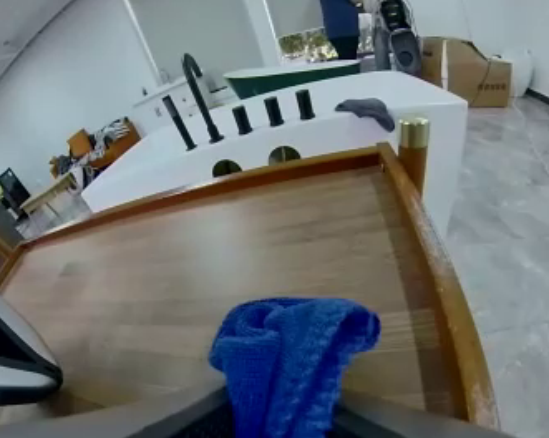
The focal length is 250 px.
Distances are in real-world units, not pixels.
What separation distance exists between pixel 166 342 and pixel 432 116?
863 mm

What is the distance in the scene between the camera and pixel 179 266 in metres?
0.198

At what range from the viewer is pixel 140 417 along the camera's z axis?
0.057 meters

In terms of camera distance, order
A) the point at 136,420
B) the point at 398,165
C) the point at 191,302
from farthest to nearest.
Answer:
the point at 398,165 → the point at 191,302 → the point at 136,420

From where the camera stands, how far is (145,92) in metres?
3.482

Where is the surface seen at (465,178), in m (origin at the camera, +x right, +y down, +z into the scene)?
(1.104, -0.270, 1.288)

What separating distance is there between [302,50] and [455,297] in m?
4.009

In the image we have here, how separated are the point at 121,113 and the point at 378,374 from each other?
4700mm

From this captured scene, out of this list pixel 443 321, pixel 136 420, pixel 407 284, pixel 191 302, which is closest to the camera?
pixel 136 420

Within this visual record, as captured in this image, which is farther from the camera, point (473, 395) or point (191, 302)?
point (191, 302)

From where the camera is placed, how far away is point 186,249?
213 millimetres

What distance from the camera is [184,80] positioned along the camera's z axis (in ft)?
9.931

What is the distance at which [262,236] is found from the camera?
0.643ft

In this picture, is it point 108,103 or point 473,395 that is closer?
point 473,395

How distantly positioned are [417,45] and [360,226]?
10.267ft

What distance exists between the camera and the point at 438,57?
2053 mm

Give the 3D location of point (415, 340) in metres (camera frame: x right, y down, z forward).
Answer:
(0.069, 0.057, 0.104)

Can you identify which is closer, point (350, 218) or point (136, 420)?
point (136, 420)

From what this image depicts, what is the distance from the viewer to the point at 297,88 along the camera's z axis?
130.1cm

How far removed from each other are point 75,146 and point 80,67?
1290 millimetres

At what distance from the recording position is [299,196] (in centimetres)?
22.1

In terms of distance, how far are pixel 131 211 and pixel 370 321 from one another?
0.305 metres

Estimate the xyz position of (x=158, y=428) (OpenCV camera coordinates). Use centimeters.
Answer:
(-3.3, 5.8, 5.2)
